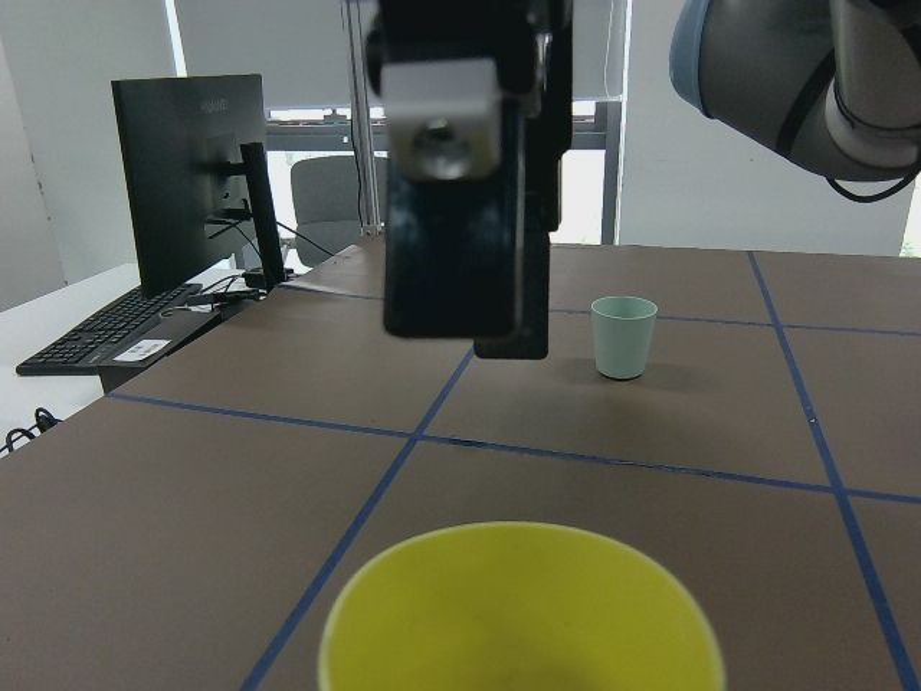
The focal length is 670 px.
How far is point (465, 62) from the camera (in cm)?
10.4
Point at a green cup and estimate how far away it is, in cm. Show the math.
Location: (622, 317)
Edges: (624, 297), (624, 379)
Span in the image = 379 - 297 = 82 px
Physical span: about 10.4 cm
Distance = focal length * physical span / span in the image = 670 * 10.4 / 82 = 85.0 cm
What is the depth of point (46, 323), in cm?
131.5
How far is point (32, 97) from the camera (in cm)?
201.6
